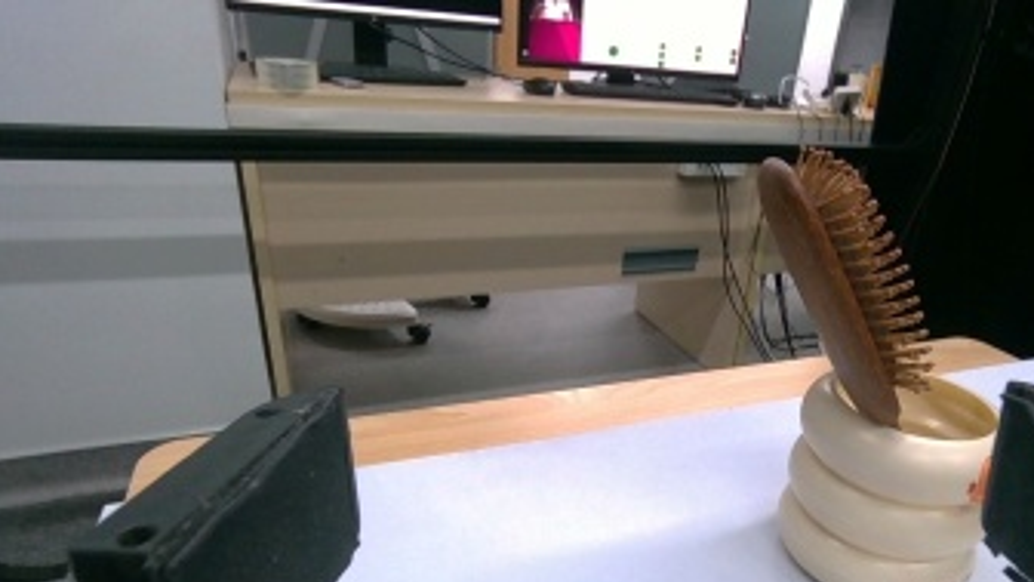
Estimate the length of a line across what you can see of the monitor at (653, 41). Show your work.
Actual span ≈ 60.6 cm
Edges: (518, 41), (743, 41)
Span in the image = 743 - 518 = 225 px
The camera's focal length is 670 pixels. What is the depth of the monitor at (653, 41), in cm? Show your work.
Distance from the camera = focal length × actual span / span in the image = 670 × 60.6 / 225 = 180.5 cm
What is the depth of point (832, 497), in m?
0.327
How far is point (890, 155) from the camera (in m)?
1.394
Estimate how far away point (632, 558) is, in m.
0.361
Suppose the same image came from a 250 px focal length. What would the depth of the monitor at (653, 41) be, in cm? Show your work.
Distance from the camera = focal length × actual span / span in the image = 250 × 60.6 / 225 = 67.3 cm
